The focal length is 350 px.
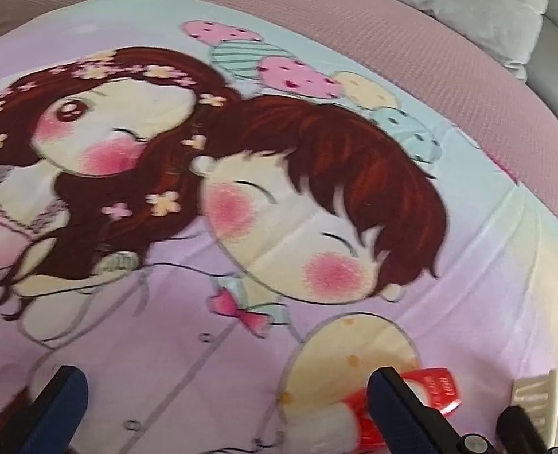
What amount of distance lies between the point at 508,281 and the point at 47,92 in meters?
0.306

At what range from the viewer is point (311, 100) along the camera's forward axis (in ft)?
0.734

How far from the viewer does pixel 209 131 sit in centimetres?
18.0

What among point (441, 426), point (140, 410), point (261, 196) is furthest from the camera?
point (261, 196)

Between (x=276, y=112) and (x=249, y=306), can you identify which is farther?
(x=276, y=112)

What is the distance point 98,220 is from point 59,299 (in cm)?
4.0

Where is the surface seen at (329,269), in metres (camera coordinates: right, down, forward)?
(0.023, 0.019, 0.156)

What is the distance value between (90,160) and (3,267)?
6.7 cm

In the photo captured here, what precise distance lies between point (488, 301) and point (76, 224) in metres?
0.214

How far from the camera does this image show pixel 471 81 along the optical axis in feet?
1.300

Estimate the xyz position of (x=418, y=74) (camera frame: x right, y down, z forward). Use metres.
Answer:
(0.162, -0.175, 0.353)

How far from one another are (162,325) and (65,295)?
0.041m

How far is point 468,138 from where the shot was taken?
28.8 cm

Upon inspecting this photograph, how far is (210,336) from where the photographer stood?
0.415 ft

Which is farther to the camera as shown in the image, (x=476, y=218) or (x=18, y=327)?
(x=476, y=218)

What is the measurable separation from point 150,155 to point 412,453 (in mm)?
163

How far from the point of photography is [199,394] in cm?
11.2

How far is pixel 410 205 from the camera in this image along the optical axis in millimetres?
192

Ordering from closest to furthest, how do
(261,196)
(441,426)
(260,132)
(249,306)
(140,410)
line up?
1. (441,426)
2. (140,410)
3. (249,306)
4. (261,196)
5. (260,132)

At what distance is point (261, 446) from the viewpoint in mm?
107

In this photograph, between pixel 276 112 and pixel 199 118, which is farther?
pixel 276 112

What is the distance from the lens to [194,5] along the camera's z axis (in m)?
0.302

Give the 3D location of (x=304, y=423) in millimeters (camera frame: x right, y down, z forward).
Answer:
(11, 66, 107)
